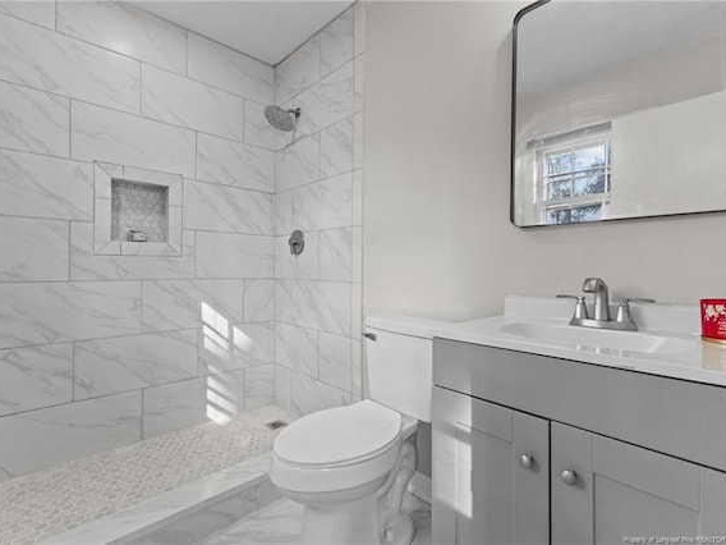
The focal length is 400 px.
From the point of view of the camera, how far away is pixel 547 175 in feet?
4.60

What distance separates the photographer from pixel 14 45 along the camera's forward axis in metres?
1.76

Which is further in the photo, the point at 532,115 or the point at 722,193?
the point at 532,115

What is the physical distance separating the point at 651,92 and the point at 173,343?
7.84ft

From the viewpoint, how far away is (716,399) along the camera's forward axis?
0.73 meters

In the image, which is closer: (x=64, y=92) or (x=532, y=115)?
(x=532, y=115)

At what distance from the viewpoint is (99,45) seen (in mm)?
1993

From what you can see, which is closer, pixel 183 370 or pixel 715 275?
pixel 715 275

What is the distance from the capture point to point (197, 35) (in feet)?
7.70

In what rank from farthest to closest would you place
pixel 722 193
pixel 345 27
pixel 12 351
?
pixel 345 27
pixel 12 351
pixel 722 193

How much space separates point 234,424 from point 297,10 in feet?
7.92

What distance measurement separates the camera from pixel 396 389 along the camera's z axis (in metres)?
1.54

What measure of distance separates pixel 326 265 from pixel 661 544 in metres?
1.80

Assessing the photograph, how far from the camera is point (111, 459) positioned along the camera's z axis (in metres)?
1.93

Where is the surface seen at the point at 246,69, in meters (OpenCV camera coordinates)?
(-0.77, -1.32, 2.56)

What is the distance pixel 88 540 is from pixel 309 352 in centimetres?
130

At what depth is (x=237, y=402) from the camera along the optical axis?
251cm

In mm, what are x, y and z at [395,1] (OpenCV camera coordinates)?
(154, -1302, 1918)

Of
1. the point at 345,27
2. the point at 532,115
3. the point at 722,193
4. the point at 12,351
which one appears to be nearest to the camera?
the point at 722,193

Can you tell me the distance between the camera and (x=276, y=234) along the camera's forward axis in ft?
8.83

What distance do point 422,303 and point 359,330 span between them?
446 mm

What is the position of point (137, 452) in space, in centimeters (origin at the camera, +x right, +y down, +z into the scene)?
(-116, 93, 201)

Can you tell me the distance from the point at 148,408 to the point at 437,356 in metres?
1.78
